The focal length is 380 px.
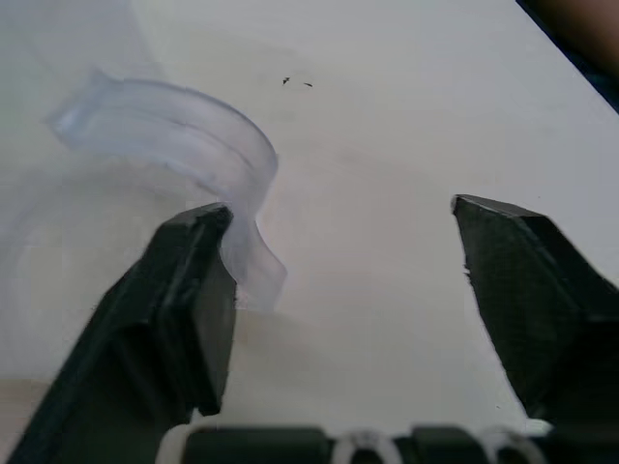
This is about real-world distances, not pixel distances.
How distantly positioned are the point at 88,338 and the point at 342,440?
0.136 ft

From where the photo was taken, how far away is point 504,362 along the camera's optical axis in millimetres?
76

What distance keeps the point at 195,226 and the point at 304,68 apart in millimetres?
170

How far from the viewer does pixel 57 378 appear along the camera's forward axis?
57 millimetres

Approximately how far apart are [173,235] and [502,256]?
0.06 meters

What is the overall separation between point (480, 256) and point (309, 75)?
16.1 centimetres

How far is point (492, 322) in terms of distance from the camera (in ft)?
0.26

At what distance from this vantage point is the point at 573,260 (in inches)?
2.46

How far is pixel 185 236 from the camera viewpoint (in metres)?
0.07

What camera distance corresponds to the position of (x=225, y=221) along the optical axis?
8.4 cm

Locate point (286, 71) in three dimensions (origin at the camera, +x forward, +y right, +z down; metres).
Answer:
(0.211, -0.012, -0.088)

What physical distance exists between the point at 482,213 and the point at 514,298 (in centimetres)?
2.2

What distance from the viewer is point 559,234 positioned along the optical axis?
0.223 ft

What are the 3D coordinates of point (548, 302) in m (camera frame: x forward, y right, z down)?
(0.061, 0.039, 0.012)

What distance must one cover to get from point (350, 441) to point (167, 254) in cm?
4.3

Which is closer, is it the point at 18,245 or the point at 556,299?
the point at 556,299

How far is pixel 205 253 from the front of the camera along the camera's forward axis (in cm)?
6.8

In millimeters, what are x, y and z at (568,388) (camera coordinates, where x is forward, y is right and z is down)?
(61, 42, 26)

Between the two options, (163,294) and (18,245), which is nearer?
(163,294)

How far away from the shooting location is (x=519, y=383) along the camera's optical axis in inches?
2.79
